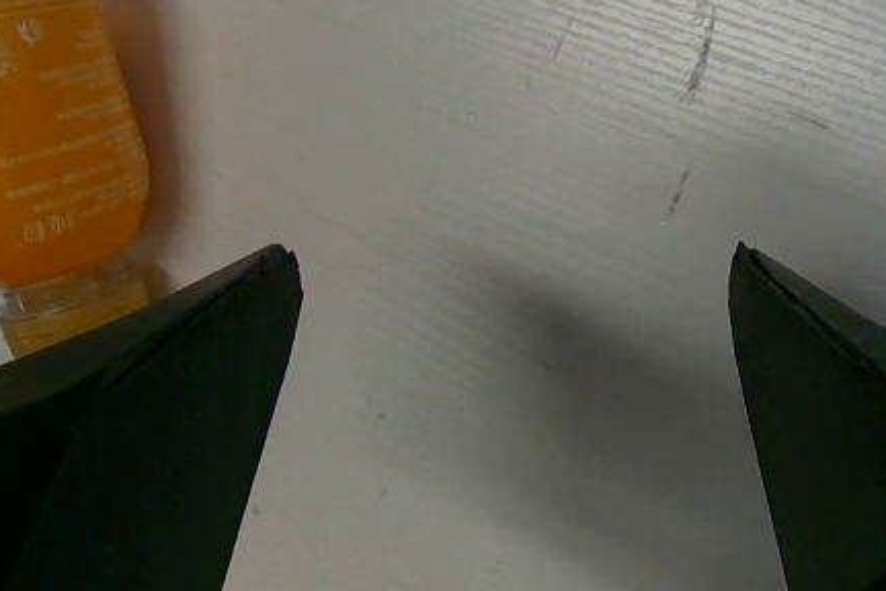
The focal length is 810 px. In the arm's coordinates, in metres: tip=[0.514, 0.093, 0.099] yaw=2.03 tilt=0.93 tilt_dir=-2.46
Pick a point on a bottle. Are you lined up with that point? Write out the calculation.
Bottle: at (19, 173)
Where the gripper would land if lowered vertically: (601, 238)
Gap right in the image ≈ -0.142 m
Gap up in the image ≈ 0.017 m
Image right, in the arm's axes = (cos(yaw), sin(yaw)) = (cos(2.03), sin(2.03)) = (-0.443, 0.896)
Image up, in the arm's axes = (-sin(yaw), cos(yaw)) = (-0.896, -0.443)
Move = gap right × image right + gap up × image up = -0.142 × (-0.443, 0.896) + 0.017 × (-0.896, -0.443) = (0.048, -0.135) m
Target = tip + move = (0.514, 0.093) + (0.048, -0.135) = (0.562, -0.042) m
Distance to move = √(0.048² + (-0.135)²) = 0.143 m
Lined up (within 0.02 m)? 0.143 ≥ 0.02, so no
